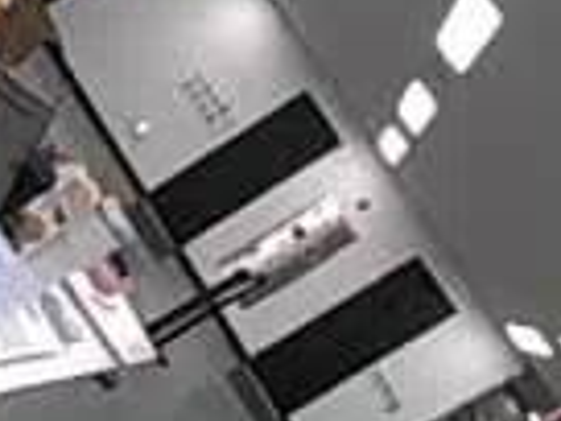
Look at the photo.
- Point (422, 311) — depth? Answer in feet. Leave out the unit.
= 32.1
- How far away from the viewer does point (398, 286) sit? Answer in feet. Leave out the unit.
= 31.9
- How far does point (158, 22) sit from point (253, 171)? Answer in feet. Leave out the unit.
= 5.7
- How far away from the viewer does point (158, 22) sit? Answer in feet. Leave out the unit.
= 27.9
